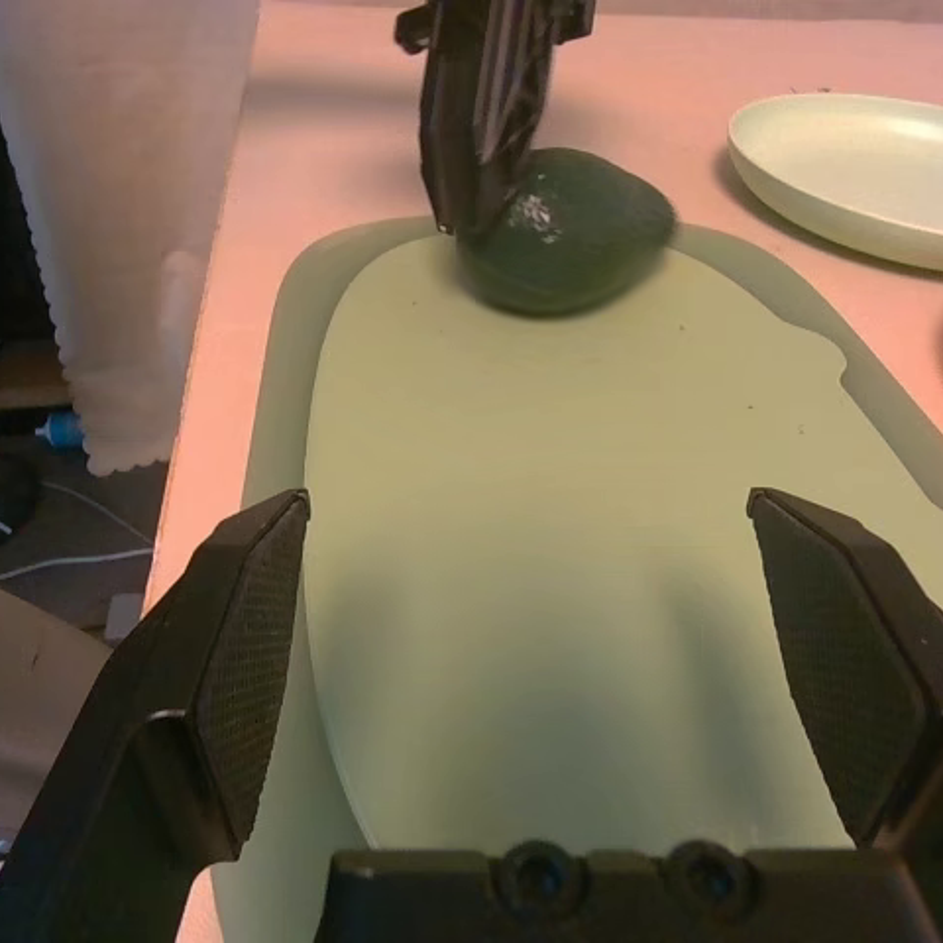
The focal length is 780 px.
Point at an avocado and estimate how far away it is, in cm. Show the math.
Location: (586, 226)
Edge pixels: (500, 308), (626, 172)
Size in the image = √((626 - 500)² + (308 - 172)²) = 185 px
Actual size ≈ 6.9 cm
Depth = focal length × actual size / size in the image = 780 × 6.9 / 185 = 29.1 cm
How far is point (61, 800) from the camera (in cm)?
7.0
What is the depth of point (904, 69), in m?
0.60
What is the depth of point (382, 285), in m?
0.31
